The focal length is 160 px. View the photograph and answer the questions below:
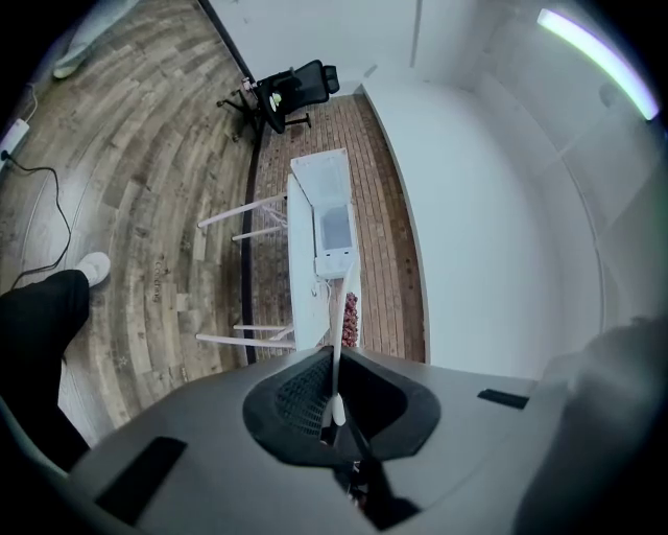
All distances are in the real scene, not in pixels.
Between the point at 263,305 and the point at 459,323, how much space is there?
145.8 cm

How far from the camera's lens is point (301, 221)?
726 mm

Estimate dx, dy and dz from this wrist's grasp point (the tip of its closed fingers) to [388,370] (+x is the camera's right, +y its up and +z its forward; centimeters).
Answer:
(1.8, 0.4, -4.3)

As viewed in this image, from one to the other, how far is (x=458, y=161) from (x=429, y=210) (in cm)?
66.5

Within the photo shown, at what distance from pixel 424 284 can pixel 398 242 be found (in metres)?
0.366

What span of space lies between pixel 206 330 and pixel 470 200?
2.128 metres

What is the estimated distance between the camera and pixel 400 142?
1.104m

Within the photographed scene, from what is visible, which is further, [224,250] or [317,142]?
[317,142]

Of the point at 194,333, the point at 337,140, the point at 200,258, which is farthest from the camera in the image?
the point at 337,140

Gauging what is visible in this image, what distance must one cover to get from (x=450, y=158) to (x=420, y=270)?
1.061 m

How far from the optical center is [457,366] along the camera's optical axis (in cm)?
80.9

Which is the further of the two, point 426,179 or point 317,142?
point 317,142

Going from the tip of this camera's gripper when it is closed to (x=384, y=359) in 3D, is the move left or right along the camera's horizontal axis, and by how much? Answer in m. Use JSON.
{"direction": "right", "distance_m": 0.021}

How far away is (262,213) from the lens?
4.413ft

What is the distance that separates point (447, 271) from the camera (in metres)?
0.916

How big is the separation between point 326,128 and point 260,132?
34.21 inches

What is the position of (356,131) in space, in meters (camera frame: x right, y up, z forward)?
(0.230, 1.445, 1.339)

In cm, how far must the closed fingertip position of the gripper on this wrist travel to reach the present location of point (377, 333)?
108.4

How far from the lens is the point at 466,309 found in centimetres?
85.5

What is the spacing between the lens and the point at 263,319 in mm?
1203

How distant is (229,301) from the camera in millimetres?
1083

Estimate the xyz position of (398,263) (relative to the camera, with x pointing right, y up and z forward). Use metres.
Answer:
(0.468, 0.036, 1.112)

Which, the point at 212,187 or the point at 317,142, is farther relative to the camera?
the point at 317,142

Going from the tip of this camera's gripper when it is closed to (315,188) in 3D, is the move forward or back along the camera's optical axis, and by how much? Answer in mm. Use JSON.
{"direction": "forward", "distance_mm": 661}

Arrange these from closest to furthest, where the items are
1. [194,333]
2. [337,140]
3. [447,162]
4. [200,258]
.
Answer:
[194,333], [200,258], [447,162], [337,140]

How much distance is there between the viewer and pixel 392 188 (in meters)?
1.196

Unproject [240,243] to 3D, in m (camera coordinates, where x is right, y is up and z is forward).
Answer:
(-0.842, 0.223, 1.286)
